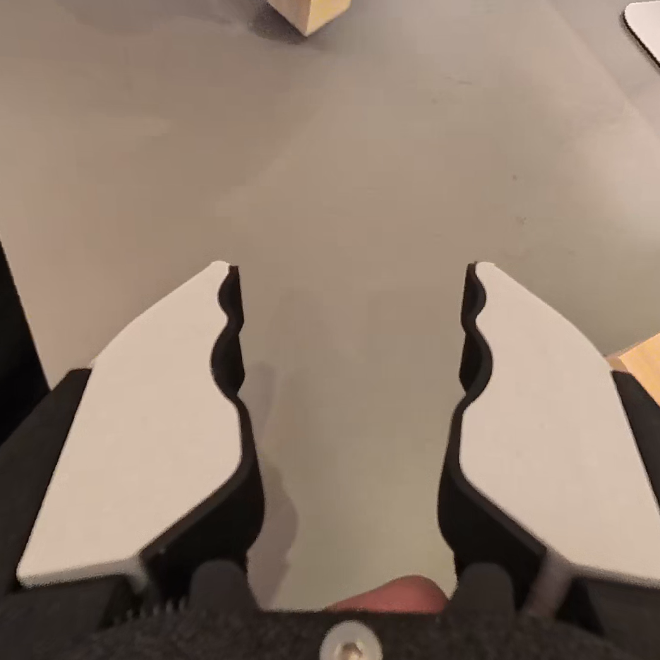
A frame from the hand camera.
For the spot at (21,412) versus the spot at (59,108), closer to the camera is the spot at (59,108).
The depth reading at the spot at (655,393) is 21.4 cm.
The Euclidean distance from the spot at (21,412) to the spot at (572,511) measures 39.8 cm.
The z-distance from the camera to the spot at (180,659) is 5.1 cm.
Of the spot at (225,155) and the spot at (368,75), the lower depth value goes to the spot at (225,155).
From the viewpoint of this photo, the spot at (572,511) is 6.7 cm away.
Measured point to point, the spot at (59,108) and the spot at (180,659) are 25.3 cm apart.
